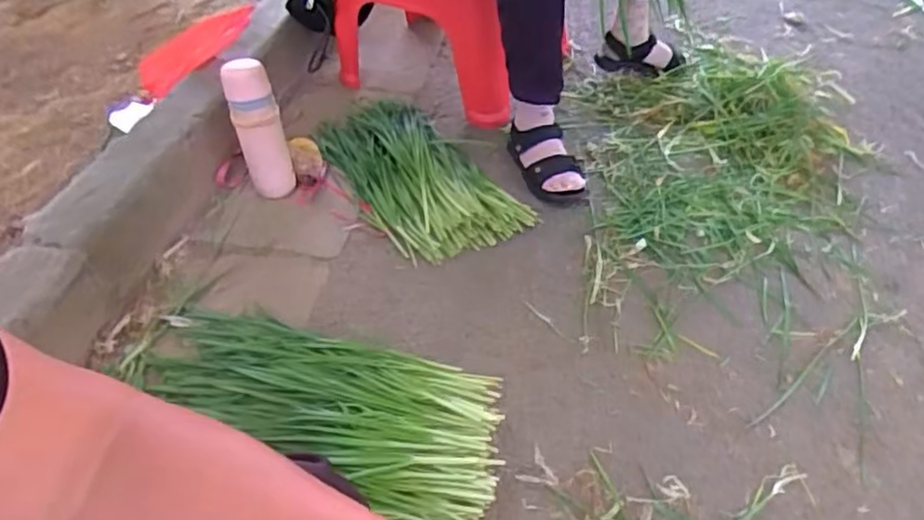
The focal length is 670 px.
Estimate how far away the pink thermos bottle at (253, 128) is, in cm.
105.9
